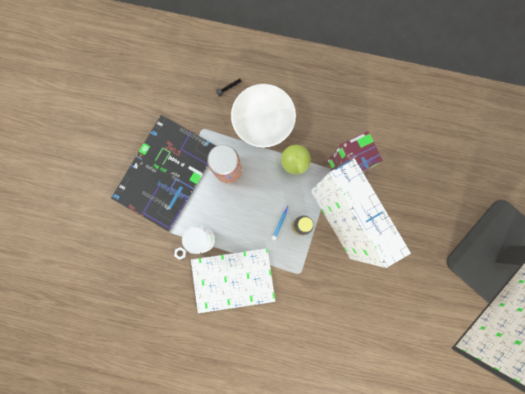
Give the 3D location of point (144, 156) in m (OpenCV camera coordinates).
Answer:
(-0.290, -0.100, 1.086)

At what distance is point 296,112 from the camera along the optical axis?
1107 mm

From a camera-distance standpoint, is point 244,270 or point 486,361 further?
point 244,270

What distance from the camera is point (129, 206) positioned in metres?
1.074

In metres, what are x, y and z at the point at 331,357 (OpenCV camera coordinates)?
(0.166, 0.383, 1.053)

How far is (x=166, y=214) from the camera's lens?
42.22 inches

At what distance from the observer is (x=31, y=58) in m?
1.121

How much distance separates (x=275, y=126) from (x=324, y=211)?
244 millimetres

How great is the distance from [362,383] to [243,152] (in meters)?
0.626

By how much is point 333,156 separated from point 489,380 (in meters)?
0.649

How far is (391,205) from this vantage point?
1.085m

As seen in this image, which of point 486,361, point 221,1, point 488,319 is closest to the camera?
point 486,361

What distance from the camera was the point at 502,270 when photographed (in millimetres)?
1060

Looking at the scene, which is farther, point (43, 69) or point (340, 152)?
point (43, 69)

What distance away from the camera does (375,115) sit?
1106mm

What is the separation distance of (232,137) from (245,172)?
0.312 feet

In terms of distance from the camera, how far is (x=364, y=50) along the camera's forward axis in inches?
69.57
